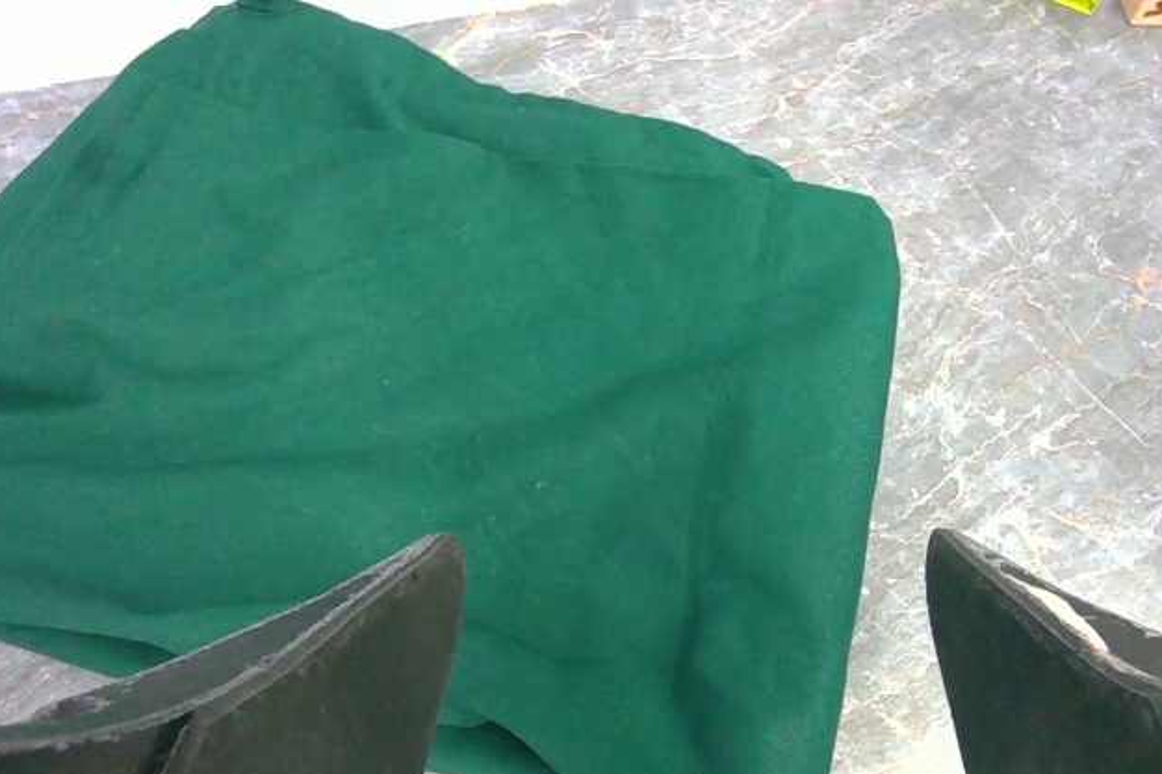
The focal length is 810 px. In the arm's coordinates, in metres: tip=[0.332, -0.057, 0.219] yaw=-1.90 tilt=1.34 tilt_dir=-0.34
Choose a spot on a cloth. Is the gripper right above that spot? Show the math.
Cloth: pixel (362, 305)
Where the gripper would land: (672, 684)
Gap right in the picture ≈ -0.134 m
Gap up in the picture ≈ 0.157 m
Picture right, in the arm's axes = (cos(yaw), sin(yaw)) = (cos(-1.90), sin(-1.90)) = (-0.323, -0.946)
Picture up, in the arm's axes = (-sin(yaw), cos(yaw)) = (0.946, -0.323)
Move = gap right × picture right + gap up × picture up = -0.134 × (-0.323, -0.946) + 0.157 × (0.946, -0.323) = (0.192, 0.076) m
Target = tip + move = (0.332, -0.057) + (0.192, 0.076) = (0.524, 0.019) m
Distance to move = √(0.192² + 0.076²) = 0.206 m
Lined up (within 0.02 m)? 0.206 ≥ 0.02, so no
